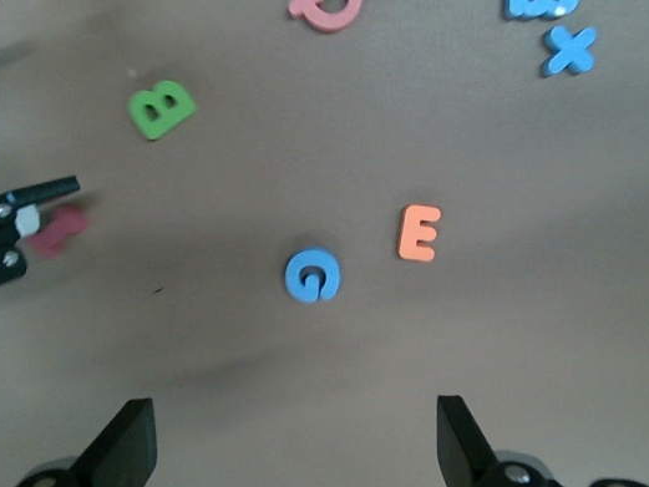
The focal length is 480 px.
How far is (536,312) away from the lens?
0.964 ft

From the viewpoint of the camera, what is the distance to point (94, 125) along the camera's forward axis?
0.882 feet

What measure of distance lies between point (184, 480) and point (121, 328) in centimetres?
11.1

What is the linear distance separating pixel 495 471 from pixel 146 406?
9.9 centimetres

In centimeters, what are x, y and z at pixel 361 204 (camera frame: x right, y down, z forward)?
(2.2, -2.2, 27.9)

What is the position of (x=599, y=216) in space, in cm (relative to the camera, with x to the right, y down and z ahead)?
(16.2, -1.6, 28.1)

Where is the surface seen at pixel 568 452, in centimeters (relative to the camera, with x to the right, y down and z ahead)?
(16.0, 13.7, 31.5)

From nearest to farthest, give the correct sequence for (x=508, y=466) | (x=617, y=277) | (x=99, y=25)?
1. (x=508, y=466)
2. (x=99, y=25)
3. (x=617, y=277)

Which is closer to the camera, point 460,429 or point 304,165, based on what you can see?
point 460,429

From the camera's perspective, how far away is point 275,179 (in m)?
0.276

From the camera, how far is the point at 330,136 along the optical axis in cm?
27.1

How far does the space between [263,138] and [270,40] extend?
2.09 inches

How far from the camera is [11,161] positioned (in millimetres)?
273

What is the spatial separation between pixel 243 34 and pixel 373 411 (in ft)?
0.782

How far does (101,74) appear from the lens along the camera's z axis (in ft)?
0.863

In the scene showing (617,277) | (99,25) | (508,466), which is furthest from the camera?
(617,277)

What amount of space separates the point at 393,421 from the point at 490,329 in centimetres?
8.5

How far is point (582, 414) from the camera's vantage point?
0.309m

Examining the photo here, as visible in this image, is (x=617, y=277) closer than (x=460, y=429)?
No

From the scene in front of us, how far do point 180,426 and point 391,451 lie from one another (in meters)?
0.137

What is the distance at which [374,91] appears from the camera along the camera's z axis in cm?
26.6

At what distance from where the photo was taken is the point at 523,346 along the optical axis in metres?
0.299

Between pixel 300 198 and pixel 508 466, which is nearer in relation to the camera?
pixel 508 466
